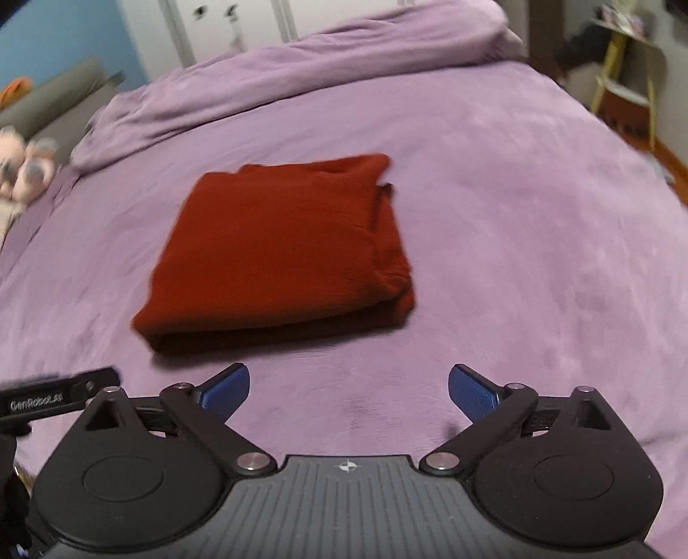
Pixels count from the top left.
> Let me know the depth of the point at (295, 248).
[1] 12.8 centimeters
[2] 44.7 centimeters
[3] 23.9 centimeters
3
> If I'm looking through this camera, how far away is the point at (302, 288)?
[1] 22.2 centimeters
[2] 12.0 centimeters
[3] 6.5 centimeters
1
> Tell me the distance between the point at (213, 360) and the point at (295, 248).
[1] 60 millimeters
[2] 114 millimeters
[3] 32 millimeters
2
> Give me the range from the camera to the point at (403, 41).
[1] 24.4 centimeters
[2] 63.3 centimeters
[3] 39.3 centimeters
2
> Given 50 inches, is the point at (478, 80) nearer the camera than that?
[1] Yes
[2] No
1
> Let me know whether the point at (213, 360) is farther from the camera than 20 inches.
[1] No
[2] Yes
1
